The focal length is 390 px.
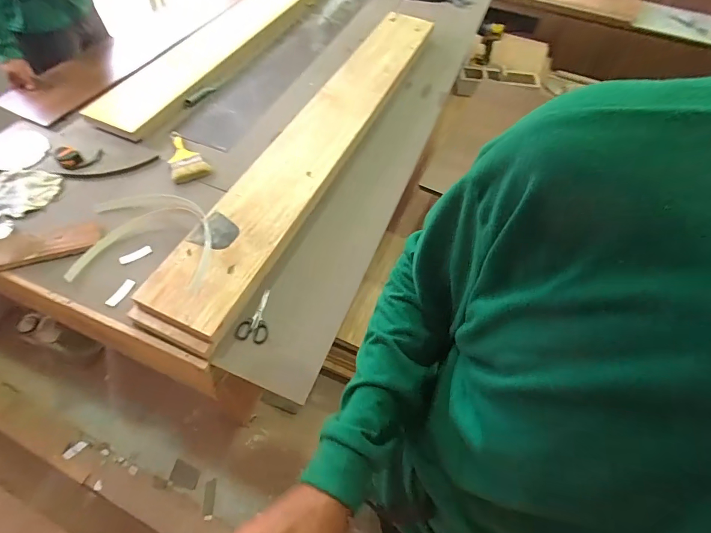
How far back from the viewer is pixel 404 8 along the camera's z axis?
1.99 m

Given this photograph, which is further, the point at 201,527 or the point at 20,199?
the point at 201,527

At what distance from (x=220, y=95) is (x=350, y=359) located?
108.5 centimetres

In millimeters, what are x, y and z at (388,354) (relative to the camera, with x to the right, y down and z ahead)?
(31, 83, 371)

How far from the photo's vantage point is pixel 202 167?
115.5 centimetres

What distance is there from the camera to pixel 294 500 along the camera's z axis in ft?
0.98

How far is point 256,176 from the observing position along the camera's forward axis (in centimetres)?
106.0

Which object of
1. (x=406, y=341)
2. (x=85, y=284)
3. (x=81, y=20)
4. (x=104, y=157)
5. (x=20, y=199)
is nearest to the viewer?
(x=406, y=341)

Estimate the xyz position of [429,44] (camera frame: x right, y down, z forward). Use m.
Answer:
(0.309, -0.933, 1.606)

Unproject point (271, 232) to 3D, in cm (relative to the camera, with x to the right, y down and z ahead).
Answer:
(-21.5, -8.8, 97.3)

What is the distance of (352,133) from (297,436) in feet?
3.52

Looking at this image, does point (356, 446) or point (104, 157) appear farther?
point (104, 157)

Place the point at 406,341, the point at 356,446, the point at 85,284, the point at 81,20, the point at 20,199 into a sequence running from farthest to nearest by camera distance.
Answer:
the point at 81,20 > the point at 20,199 > the point at 85,284 > the point at 406,341 > the point at 356,446

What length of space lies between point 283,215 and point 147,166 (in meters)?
0.49

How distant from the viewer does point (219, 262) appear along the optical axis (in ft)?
2.97

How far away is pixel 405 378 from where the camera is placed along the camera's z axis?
0.37m

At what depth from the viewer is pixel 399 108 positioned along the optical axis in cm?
148.8

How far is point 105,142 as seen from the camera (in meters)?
1.18

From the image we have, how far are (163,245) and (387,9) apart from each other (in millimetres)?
1669

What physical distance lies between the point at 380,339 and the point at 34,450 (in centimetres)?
155.0

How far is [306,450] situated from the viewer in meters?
1.36

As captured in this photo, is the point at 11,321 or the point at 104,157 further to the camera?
the point at 11,321

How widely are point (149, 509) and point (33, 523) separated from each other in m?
0.63
